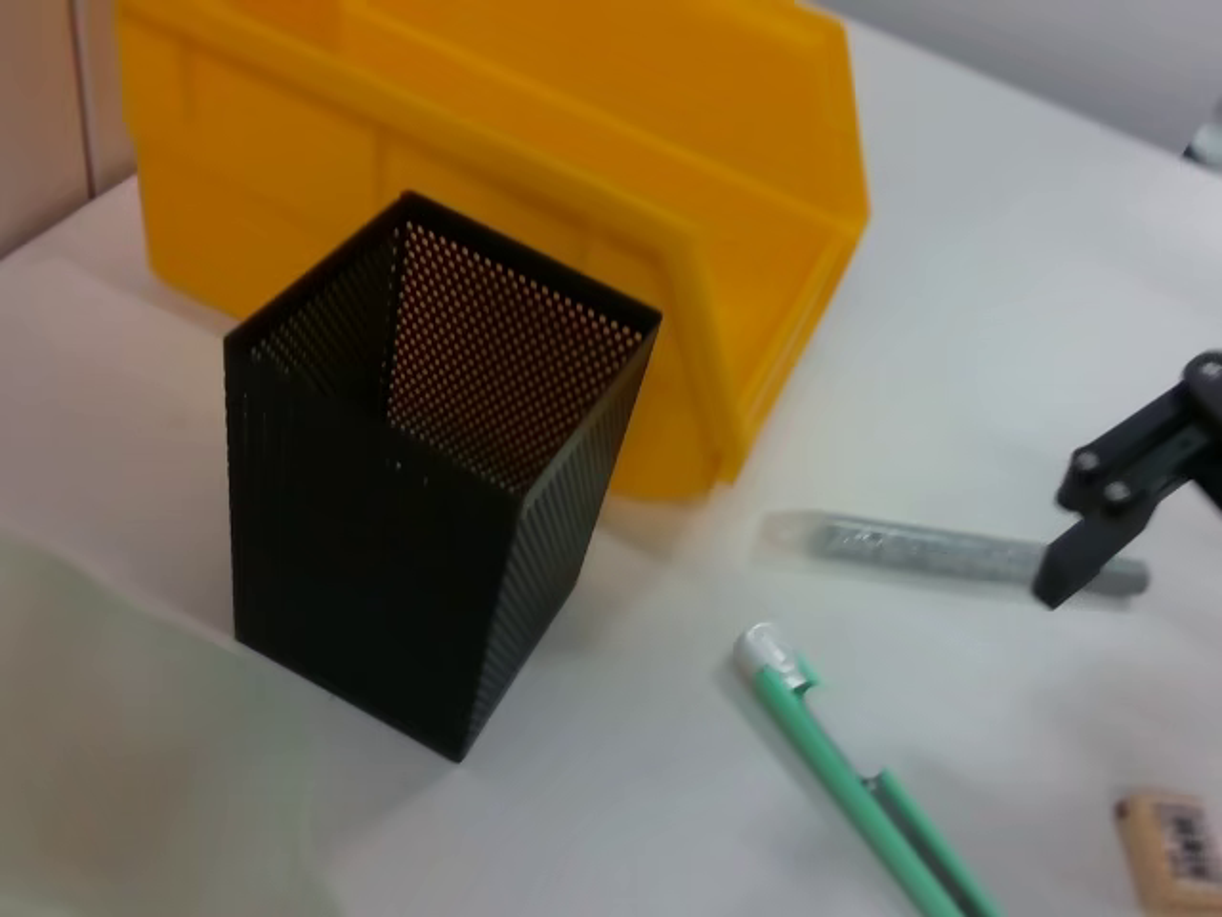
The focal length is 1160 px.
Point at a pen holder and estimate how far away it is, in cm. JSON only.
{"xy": [430, 400], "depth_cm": 32.8}
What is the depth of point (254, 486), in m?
0.263
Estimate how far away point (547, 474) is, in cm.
23.5
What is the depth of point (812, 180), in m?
0.406
